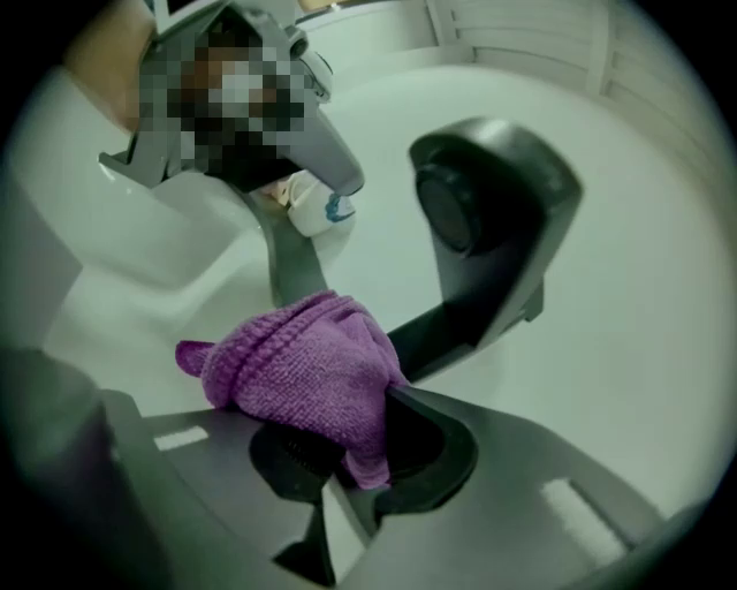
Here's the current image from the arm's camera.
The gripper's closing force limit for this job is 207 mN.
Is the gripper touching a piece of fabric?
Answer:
Yes, the fabric is between the gripper's jaws.
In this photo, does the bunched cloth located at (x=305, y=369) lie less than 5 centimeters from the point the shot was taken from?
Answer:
No.
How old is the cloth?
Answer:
Can't tell from the photo.
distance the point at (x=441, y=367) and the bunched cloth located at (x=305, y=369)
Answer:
~8.2 centimeters.
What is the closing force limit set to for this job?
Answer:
207 mN.
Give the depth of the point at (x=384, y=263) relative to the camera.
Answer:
~23.1 centimeters.
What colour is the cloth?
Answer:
The cloth is purple.
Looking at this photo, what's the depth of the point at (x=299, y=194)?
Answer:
~24.3 centimeters.
